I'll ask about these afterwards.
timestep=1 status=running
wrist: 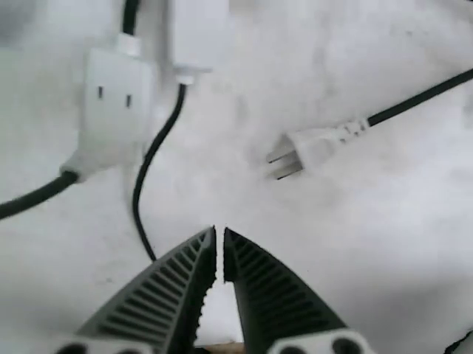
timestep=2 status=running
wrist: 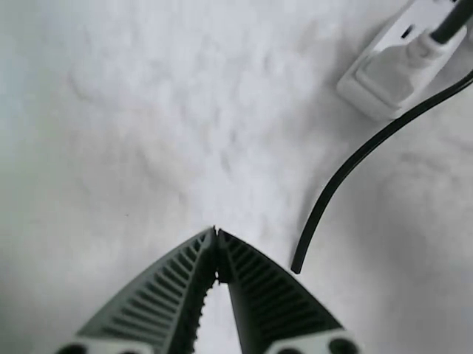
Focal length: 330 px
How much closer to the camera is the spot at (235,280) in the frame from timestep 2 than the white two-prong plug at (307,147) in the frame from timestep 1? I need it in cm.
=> 7.5 cm
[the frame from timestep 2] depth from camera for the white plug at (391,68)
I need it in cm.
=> 12.2 cm
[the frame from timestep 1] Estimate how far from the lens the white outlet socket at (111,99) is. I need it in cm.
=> 14.2 cm
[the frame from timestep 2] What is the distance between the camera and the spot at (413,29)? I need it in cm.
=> 13.8 cm
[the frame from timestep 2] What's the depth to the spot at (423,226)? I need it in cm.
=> 16.2 cm
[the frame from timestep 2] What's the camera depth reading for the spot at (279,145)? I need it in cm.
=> 16.4 cm
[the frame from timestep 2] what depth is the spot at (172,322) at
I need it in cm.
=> 8.2 cm
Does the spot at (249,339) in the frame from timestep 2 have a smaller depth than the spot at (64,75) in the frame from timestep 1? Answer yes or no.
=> Yes
